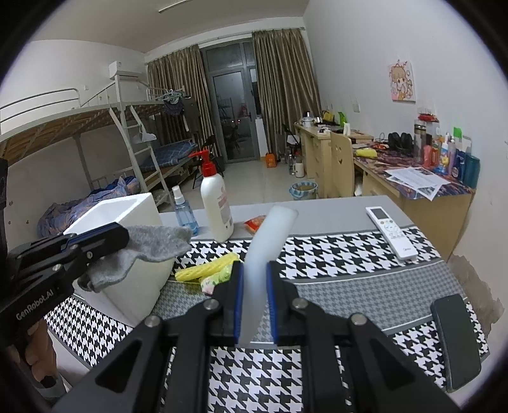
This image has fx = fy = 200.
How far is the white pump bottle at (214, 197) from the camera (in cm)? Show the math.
Real span ≈ 20.0 cm
Edges: (204, 149), (224, 241)
Span in the image = √((224 − 204)² + (241 − 149)²) = 94 px
Depth = focal length × real span / span in the image = 200 × 20.0 / 94 = 42.6 cm
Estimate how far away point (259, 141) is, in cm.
375.6
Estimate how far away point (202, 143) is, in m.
3.694
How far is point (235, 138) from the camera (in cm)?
383.5
